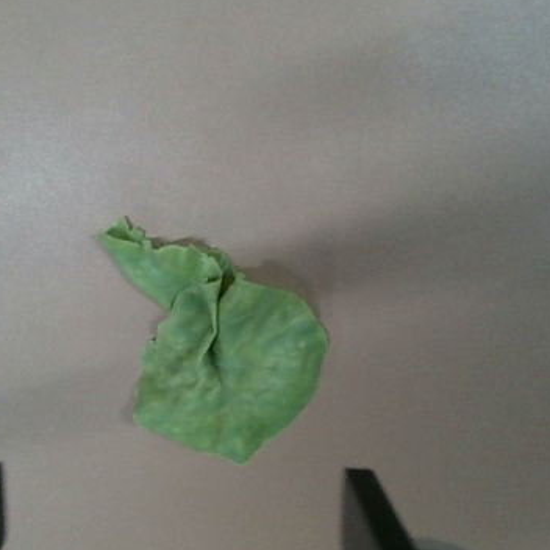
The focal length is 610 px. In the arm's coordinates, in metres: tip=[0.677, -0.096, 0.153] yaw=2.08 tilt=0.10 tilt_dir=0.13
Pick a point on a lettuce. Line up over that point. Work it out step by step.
Lettuce: pixel (221, 361)
Going straight down, the gripper lands at: (203, 341)
Offset right in the picture: about 0.009 m
Offset up in the picture: about -0.012 m
Picture right, in the arm's axes = (cos(yaw), sin(yaw)) = (cos(2.08), sin(2.08)) = (-0.487, 0.873)
Picture up, in the arm's axes = (-sin(yaw), cos(yaw)) = (-0.873, -0.487)
Move = offset right * picture right + offset up * picture up = 0.009 * (-0.487, 0.873) + (-0.012) * (-0.873, -0.487) = (0.006, 0.014) m
Target = tip + move = (0.677, -0.096) + (0.006, 0.014) = (0.683, -0.082) m
Distance to move = sqrt(0.006^2 + 0.014^2) = 0.015 m
Lined up before moving (within 0.02 m)? 0.015 < 0.02, so yes
